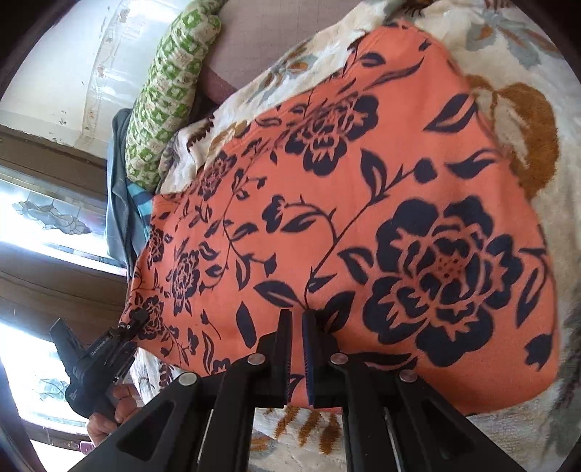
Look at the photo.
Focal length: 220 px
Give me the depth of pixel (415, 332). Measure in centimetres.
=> Around 8.1 centimetres
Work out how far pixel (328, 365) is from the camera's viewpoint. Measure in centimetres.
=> Around 7.6 centimetres
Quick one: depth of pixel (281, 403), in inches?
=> Around 2.6 inches
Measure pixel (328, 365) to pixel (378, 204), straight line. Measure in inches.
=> Around 3.0 inches
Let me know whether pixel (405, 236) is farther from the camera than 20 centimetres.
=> No
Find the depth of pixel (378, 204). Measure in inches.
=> Around 3.9 inches
